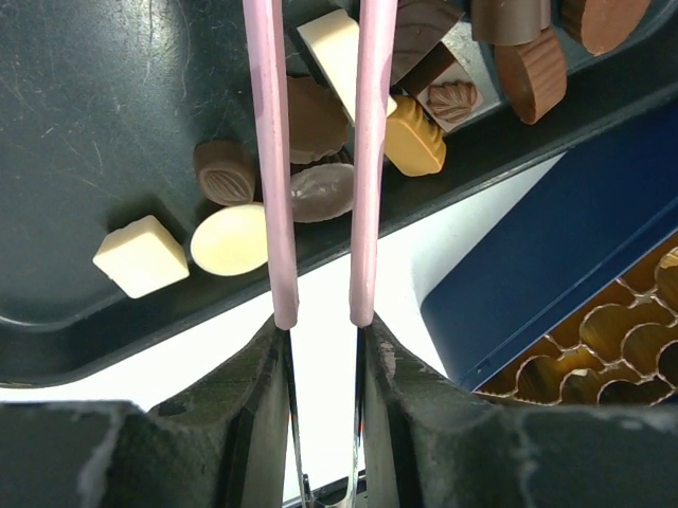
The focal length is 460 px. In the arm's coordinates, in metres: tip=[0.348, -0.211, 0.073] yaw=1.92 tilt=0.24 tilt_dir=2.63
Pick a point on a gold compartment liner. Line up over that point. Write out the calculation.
Gold compartment liner: pixel (649, 338)
Spot straight below the gripper: (304, 228)
Gap right in the image ≈ 0.199 m
Gap up in the image ≈ -0.101 m
Image right, in the arm's axes = (cos(yaw), sin(yaw)) = (cos(1.92), sin(1.92)) = (-0.342, 0.940)
Image up, in the arm's axes = (-sin(yaw), cos(yaw)) = (-0.940, -0.342)
Move = gap right · image right + gap up · image up = 0.199 · (-0.342, 0.940) + (-0.101) · (-0.940, -0.342) = (0.027, 0.222) m
Goal = tip + move = (0.348, -0.211) + (0.027, 0.222) = (0.375, 0.011) m
Distance to move = √(0.027² + 0.222²) = 0.224 m
Lined up already (within 0.02 m)? 0.224 ≥ 0.02, so no
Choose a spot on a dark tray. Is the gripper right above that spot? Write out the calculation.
Dark tray: pixel (51, 101)
Spot straight below the gripper: (304, 228)
Gap right in the image ≈ -0.079 m
Gap up in the image ≈ 0.053 m
Image right, in the arm's axes = (cos(yaw), sin(yaw)) = (cos(1.92), sin(1.92)) = (-0.342, 0.940)
Image up, in the arm's axes = (-sin(yaw), cos(yaw)) = (-0.940, -0.342)
Move = gap right · image right + gap up · image up = -0.079 · (-0.342, 0.940) + 0.053 · (-0.940, -0.342) = (-0.023, -0.092) m
Goal = tip + move = (0.348, -0.211) + (-0.023, -0.092) = (0.325, -0.303) m
Distance to move = √((-0.023)² + (-0.092)²) = 0.095 m
Lined up (within 0.02 m)? 0.095 ≥ 0.02, so no
